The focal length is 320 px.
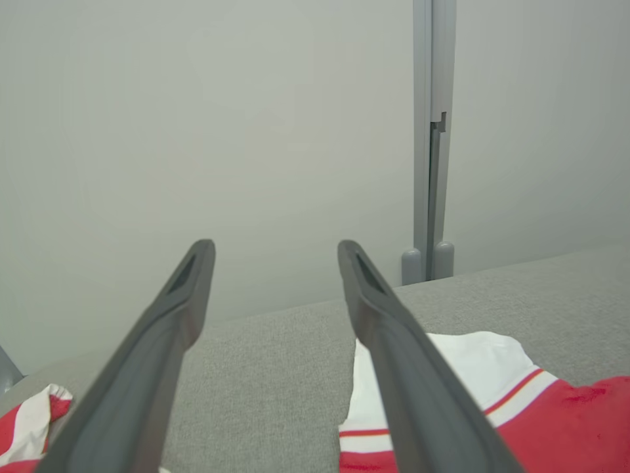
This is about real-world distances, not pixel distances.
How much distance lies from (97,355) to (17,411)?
0.109 meters

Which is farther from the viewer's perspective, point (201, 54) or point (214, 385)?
point (201, 54)

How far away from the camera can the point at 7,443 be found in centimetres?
24.0

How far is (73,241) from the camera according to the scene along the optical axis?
1.874ft

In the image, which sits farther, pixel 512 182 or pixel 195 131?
pixel 512 182

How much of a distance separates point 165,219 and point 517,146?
66.9 centimetres

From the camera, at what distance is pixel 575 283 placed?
1.185 ft

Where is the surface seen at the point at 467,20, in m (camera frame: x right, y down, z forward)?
(0.239, -0.339, 0.506)

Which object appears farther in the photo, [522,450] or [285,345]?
[285,345]

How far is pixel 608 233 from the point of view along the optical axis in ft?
2.425

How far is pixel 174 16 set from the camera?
0.444 metres

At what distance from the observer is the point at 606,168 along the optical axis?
663mm

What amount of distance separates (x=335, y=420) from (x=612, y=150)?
2.477 ft

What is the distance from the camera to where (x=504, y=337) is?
0.292m

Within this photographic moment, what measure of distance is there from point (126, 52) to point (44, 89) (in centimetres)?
14.8

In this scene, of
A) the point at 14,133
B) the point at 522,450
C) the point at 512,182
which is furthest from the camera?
the point at 512,182

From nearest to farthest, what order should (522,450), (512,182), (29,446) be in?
(522,450) < (29,446) < (512,182)

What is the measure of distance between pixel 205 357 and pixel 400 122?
1.567 ft

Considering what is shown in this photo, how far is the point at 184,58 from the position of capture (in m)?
0.468

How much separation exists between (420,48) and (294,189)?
0.308 m

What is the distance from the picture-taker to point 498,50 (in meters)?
0.533

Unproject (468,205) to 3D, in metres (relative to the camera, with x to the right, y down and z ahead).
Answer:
(0.304, -0.061, 0.661)

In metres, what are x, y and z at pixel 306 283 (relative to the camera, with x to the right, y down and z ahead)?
(-0.020, 0.101, 0.684)
